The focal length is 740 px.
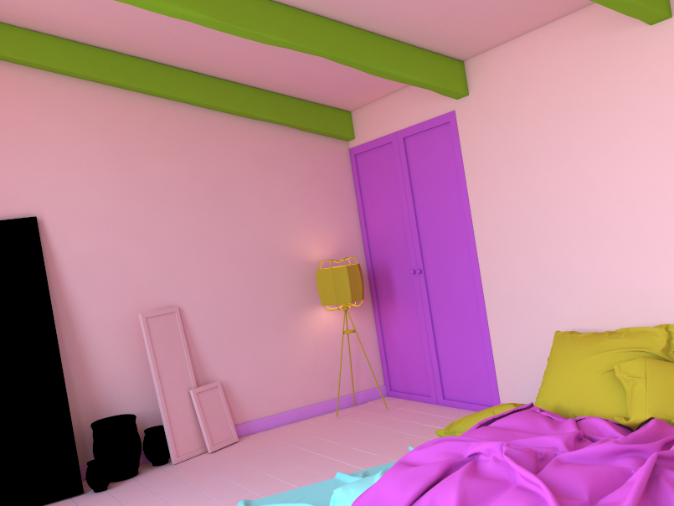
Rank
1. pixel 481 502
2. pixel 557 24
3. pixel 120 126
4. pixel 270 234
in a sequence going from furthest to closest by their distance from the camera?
pixel 270 234
pixel 120 126
pixel 557 24
pixel 481 502

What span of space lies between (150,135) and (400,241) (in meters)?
2.54

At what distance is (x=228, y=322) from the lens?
685cm

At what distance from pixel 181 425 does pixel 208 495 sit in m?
1.19

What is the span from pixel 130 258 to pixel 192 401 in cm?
136

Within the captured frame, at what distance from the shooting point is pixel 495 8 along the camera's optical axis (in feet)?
16.8

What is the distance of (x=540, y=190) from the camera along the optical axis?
5570mm

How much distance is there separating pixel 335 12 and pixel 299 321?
309 cm

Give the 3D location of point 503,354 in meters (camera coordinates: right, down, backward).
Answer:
(1.36, 0.83, -6.15)

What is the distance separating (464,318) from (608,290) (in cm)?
157

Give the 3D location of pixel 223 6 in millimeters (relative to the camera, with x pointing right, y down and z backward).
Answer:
(-770, -1680, -4993)

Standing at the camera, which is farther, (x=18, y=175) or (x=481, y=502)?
(x=18, y=175)

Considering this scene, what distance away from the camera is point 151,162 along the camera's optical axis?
6.58 meters

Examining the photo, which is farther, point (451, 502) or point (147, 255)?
point (147, 255)

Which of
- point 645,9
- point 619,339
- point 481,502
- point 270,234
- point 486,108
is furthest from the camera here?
point 270,234

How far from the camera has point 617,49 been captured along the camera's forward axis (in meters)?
4.86

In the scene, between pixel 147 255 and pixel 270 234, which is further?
pixel 270 234

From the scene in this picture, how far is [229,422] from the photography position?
6.63 meters

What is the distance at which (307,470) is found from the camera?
5.49 m

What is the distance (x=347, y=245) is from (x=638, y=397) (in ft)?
12.3

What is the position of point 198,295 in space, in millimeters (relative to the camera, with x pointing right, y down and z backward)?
(-1264, 384, -6715)

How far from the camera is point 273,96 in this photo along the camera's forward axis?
7.10 m

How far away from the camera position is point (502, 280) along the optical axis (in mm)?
6035
